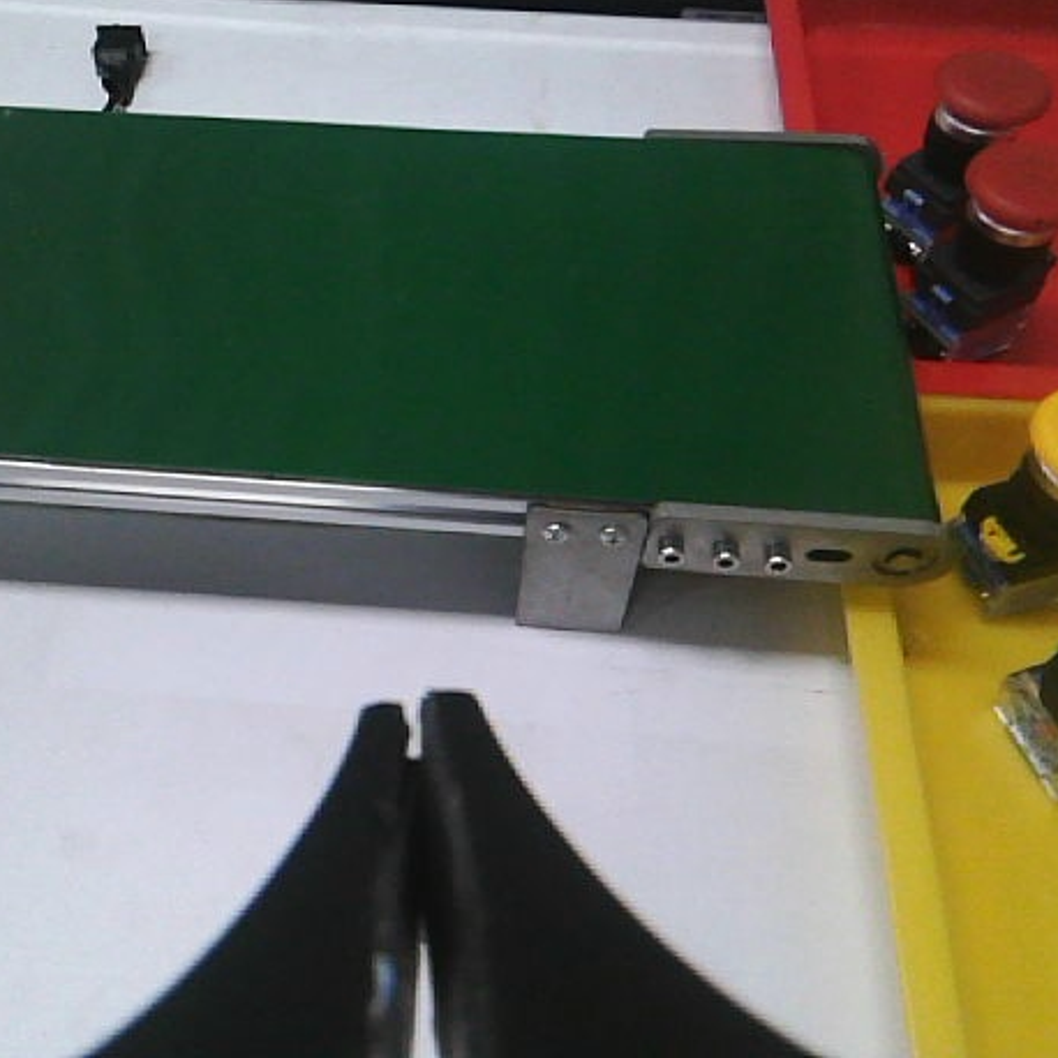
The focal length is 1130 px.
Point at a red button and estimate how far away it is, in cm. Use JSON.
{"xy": [994, 88], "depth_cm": 38.5}
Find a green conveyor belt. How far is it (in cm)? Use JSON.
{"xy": [537, 317], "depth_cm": 34.4}
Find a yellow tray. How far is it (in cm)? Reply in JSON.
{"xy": [1024, 895], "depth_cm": 31.3}
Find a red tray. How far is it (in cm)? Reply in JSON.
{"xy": [865, 19], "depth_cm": 52.0}
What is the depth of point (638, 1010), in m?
0.063
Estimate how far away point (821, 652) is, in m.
0.355
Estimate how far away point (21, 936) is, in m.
0.314
